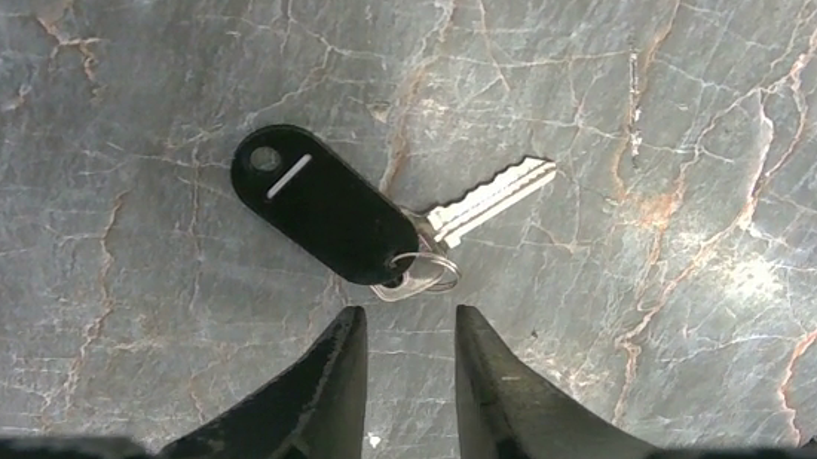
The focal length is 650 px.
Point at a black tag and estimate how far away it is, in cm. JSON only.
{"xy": [320, 207], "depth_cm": 14.2}
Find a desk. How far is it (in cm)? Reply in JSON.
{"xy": [744, 57], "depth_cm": 14.4}
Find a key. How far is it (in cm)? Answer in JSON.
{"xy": [495, 190], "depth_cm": 15.2}
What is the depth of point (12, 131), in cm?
12.4
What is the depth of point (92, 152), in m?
0.13
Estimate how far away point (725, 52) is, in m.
0.14
